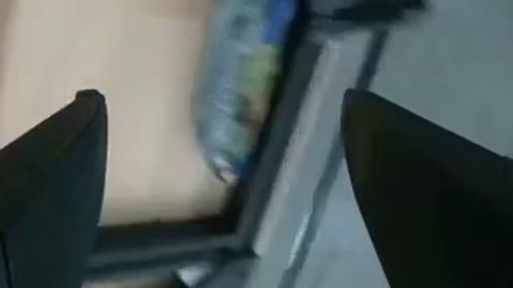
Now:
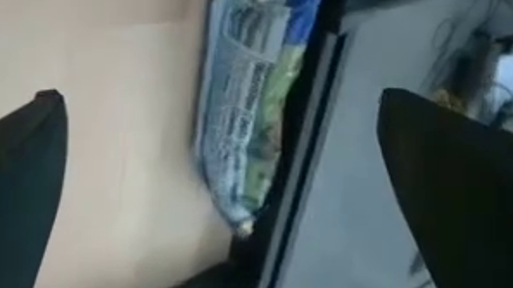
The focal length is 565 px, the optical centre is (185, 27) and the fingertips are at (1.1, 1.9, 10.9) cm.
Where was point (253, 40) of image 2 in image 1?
[240, 39]
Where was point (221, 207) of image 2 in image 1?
[209, 158]
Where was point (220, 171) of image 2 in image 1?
[210, 130]
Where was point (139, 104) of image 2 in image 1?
[158, 73]
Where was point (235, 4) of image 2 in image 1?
[232, 12]
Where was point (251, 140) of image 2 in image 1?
[234, 110]
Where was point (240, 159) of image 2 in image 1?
[226, 123]
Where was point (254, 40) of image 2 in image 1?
[241, 39]
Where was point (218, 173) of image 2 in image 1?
[209, 131]
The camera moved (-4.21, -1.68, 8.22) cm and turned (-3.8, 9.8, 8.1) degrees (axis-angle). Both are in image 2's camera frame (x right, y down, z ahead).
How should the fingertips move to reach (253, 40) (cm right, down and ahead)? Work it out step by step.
Same point in image 1: (240, 39)
Lens distortion: small
With the camera's turn undone = (240, 39) rotated by (3.8, -9.8, -8.1) degrees = (142, 1)
Parallax in x = 142 - 253 = -111 px
Pixels from centre = 142 - 185 = -43 px
Depth = (focal length * move right - pixels from centre * move ahead) / parallax = (565 * (-4.21) - (-43) * 8.22) / (-111) = (-2378.65 - (-353.46)) / (-111) = -2025.19 / (-111) = 18.2 cm
Right of the camera = (x - centre x) * depth / focal length = (253 - 185) * 18.2 / 565 = 2.2 cm
Down from the camera = (y - centre y) * depth / focal length = (40 - 27) * 18.2 / 565 = 0.4 cm
Offset = (right, down, depth) - fingertips = (2.2, 0.4, 18.2) - (1.1, 1.9, 10.9) = (1.1, -1.5, 7.3) cm
Would the fingertips close on that exact spot? no
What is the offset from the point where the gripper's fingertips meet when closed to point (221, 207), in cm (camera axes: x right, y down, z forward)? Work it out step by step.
Same point in image 1: (209, 158)
Lens distortion: small
With the camera's turn undone = (209, 158) rotated by (3.8, -9.8, -8.1) degrees = (128, 122)
Parallax in x = 128 - 221 = -93 px
Pixels from centre = 128 - 185 = -57 px
Depth = (focal length * move right - pixels from centre * move ahead) / parallax = (565 * (-4.21) - (-57) * 8.22) / (-93) = (-2378.65 - (-468.54)) / (-93) = -1910.11 / (-93) = 20.5 cm
Right of the camera = (x - centre x) * depth / focal length = (221 - 185) * 20.5 / 565 = 1.3 cm
Down from the camera = (y - centre y) * depth / focal length = (207 - 27) * 20.5 / 565 = 6.5 cm
Offset = (right, down, depth) - fingertips = (1.3, 6.5, 20.5) - (1.1, 1.9, 10.9) = (0.2, 4.6, 9.6) cm
Would the fingertips close on that exact spot? no
